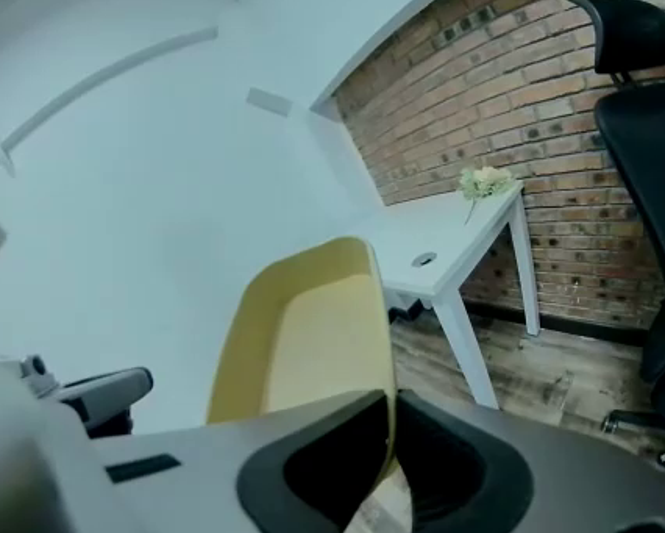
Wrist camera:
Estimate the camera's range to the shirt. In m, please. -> not in this picture
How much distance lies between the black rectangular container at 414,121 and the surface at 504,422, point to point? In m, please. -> not in the image
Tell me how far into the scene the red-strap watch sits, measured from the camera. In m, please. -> not in view
